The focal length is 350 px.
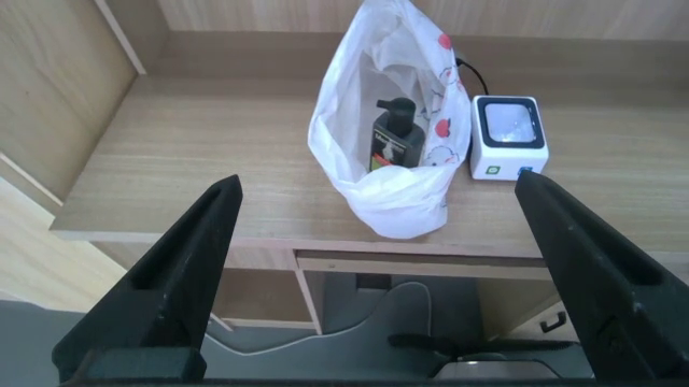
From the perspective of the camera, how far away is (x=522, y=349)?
1033mm

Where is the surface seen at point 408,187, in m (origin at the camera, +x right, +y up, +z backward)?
(0.076, 0.017, -0.402)

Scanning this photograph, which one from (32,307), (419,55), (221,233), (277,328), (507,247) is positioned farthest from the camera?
(32,307)

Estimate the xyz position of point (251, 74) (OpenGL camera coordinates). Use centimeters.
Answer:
(-15.9, 23.1, -64.6)

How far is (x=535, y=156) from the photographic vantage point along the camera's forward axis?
47.0cm

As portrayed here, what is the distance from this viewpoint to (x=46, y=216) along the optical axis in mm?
530

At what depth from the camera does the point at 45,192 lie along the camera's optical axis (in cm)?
50.4

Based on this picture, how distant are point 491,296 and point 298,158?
2.529 feet

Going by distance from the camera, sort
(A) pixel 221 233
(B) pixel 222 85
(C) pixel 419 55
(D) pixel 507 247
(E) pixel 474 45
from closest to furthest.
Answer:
1. (A) pixel 221 233
2. (D) pixel 507 247
3. (C) pixel 419 55
4. (B) pixel 222 85
5. (E) pixel 474 45

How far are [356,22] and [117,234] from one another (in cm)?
42.6

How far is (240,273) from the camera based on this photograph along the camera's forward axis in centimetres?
103.1

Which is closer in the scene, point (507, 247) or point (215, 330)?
point (507, 247)

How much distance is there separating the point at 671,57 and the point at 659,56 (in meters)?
0.02

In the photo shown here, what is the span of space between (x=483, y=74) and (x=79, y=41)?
0.65 metres

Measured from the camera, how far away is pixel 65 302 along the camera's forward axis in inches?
38.60

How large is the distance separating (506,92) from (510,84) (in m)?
0.03

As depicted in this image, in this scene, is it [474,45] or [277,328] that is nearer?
[474,45]

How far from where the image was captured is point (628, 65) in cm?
65.6

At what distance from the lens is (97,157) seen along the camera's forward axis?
1.779ft

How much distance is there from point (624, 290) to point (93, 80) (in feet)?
2.27

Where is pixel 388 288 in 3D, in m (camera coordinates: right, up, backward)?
(0.151, -0.270, -1.132)

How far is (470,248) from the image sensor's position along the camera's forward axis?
1.512ft
